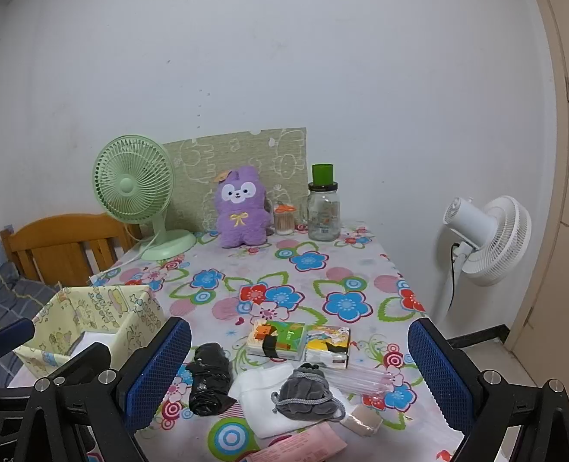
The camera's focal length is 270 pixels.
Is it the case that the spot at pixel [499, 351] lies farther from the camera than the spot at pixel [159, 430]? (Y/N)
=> Y
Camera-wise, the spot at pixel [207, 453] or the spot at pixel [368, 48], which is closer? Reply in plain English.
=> Depth-wise, of the spot at pixel [207, 453] and the spot at pixel [368, 48], the nearer is the spot at pixel [207, 453].
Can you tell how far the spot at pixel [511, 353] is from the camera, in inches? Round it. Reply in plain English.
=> The estimated depth of the spot at pixel [511, 353] from the camera is 35 inches.
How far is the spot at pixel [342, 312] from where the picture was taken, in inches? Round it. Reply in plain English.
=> Along the camera's viewing axis, the spot at pixel [342, 312] is 16 inches out.
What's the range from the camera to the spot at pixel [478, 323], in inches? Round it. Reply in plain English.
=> The spot at pixel [478, 323] appears at a camera distance of 38 inches.
